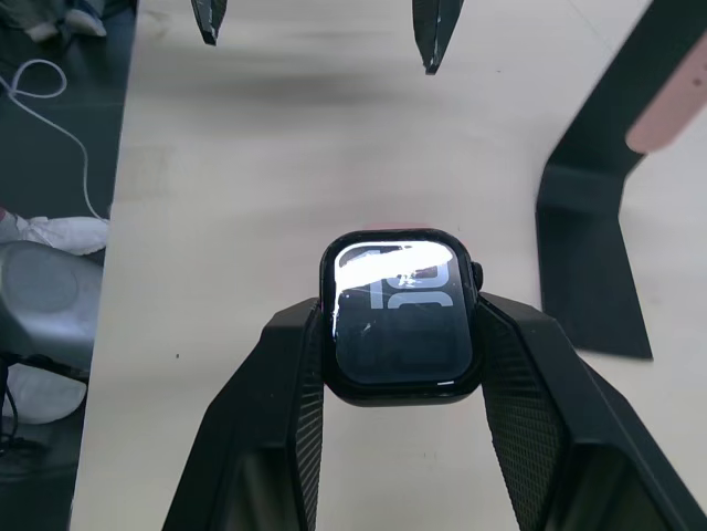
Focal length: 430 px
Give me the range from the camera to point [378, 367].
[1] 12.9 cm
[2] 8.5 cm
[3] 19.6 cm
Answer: 2
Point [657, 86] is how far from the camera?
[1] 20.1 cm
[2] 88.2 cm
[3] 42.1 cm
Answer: 1
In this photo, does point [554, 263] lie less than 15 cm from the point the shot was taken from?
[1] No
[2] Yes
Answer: 1
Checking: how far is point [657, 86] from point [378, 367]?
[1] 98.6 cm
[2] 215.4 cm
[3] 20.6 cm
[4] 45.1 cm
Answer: 3
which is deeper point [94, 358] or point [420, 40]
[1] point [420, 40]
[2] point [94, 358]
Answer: 2
